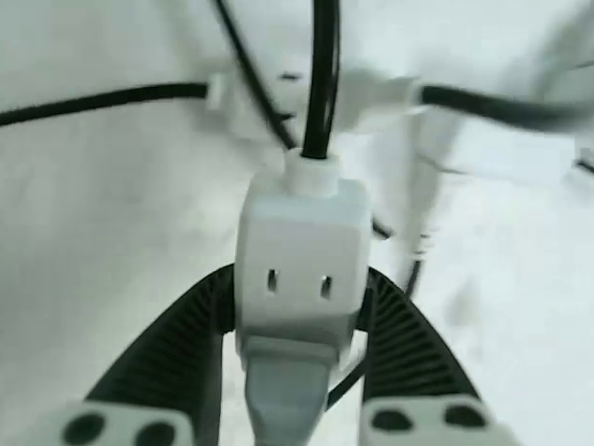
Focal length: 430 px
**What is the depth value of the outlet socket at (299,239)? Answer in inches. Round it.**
It's roughly 4 in from the lens.

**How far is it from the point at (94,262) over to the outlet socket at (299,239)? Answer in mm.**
Estimated: 106 mm.

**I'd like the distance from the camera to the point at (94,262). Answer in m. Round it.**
0.17 m from the camera.

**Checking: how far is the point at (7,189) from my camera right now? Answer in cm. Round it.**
Its depth is about 16 cm.

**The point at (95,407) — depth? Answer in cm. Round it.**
Roughly 8 cm from the viewpoint.

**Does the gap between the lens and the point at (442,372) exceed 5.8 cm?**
yes

